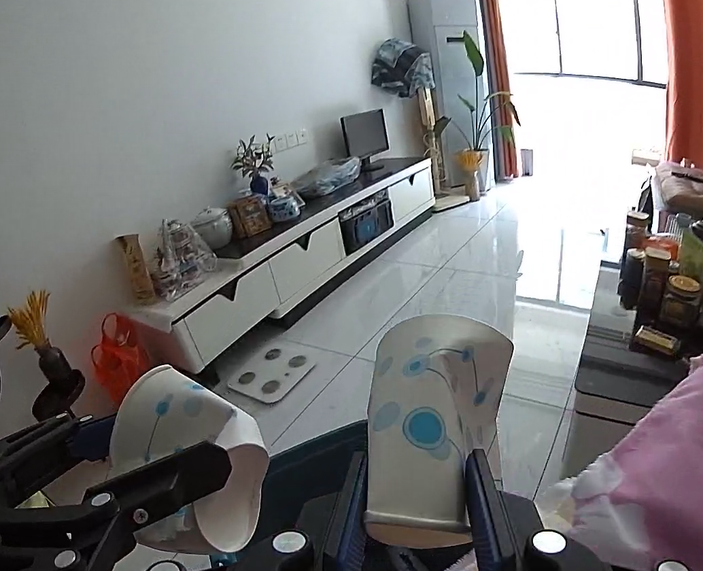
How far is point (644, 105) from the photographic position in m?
3.313

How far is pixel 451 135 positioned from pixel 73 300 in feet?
9.029

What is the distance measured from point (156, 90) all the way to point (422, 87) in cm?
189.2

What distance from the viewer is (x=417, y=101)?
2.895 m

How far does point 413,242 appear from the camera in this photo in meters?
2.547

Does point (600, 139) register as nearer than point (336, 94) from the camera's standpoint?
No

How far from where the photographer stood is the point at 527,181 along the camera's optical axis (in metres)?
3.453

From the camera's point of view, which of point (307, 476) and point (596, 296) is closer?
point (307, 476)

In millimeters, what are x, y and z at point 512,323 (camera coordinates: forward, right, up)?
(1610, 653, -143)

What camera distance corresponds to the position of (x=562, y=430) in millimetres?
1064

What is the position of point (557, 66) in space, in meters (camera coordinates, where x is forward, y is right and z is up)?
(3.769, 2.097, 2.546)

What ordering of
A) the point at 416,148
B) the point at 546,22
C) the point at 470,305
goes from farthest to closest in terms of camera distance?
the point at 546,22 → the point at 416,148 → the point at 470,305

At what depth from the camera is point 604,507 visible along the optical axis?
0.161m

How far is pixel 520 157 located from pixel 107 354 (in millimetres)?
3438

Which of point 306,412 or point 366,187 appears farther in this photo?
point 366,187

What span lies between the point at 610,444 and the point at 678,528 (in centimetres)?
64.5

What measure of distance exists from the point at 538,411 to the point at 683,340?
1.836 feet

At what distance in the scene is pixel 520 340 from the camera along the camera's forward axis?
1.497 meters

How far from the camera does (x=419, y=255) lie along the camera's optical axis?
7.733 ft

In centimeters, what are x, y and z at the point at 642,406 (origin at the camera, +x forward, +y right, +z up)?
(59.0, 51.6, -19.8)

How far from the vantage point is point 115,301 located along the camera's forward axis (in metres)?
1.513

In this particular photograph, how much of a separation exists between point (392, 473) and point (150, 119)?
185.3 centimetres

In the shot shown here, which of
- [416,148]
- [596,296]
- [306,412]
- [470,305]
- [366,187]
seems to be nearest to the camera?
[596,296]
